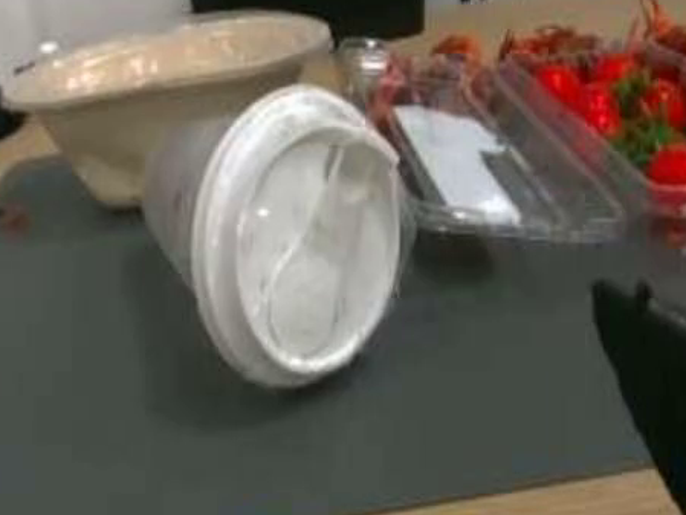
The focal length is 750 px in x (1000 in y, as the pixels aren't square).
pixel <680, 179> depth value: 37 cm.
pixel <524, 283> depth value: 36 cm.
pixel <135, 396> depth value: 31 cm.
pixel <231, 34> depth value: 54 cm.
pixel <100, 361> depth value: 34 cm.
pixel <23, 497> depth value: 26 cm.
